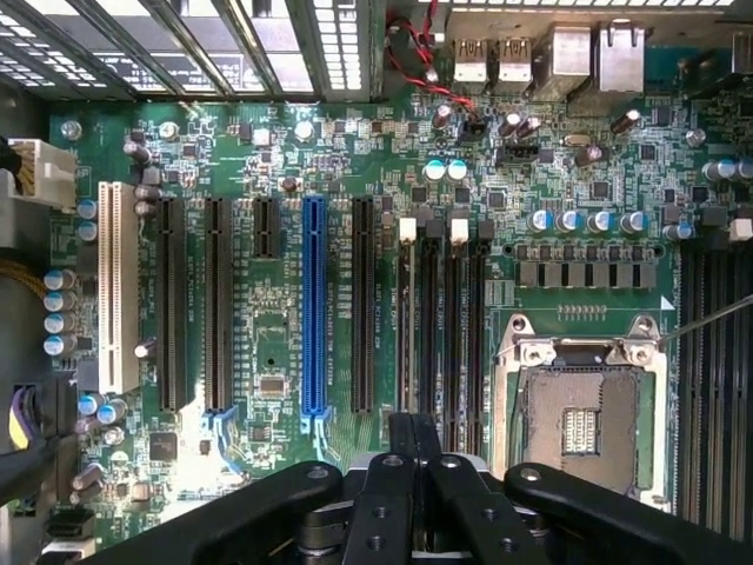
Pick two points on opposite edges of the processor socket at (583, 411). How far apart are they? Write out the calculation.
Actual size ≈ 7.8 cm
Endpoints: (492, 411), (666, 412)
Size in the image = √((666 - 492)² + (412 - 411)²) = 174 px
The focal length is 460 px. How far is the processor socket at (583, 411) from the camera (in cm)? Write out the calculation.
Distance from the camera = focal length · actual size / size in the image = 460 · 7.8 / 174 = 20.6 cm
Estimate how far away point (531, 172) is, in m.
0.20
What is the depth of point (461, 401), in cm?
20.0
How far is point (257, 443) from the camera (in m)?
0.20
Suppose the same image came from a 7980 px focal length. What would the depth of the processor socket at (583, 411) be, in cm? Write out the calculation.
Distance from the camera = focal length · actual size / size in the image = 7980 · 7.8 / 174 = 357.7 cm
